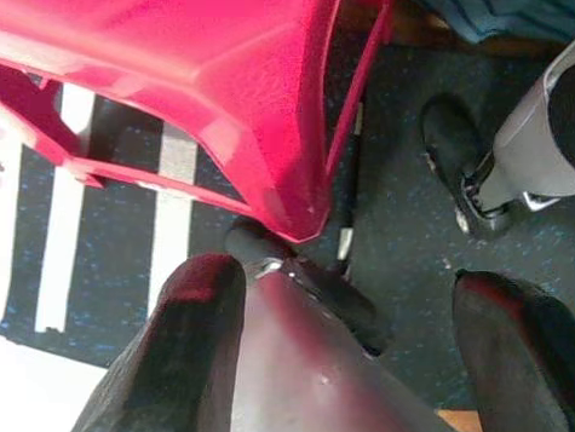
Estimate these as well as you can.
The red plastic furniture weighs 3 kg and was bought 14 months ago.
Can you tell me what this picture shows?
A gripper's dark fingers reach over a dark, blue-speckled floor with white stripes, near a glossy red plastic piece of furniture and some grey and black equipment.

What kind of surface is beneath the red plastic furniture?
The red plastic furniture is on a dark floor with blue speckles.

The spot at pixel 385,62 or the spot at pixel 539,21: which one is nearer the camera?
spot at pixel 539,21

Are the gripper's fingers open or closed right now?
They look open.

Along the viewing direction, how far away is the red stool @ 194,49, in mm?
216

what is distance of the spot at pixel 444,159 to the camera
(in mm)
636

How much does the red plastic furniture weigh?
The red plastic furniture weighs 3 kg.

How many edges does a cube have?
A cube has twelve edges.

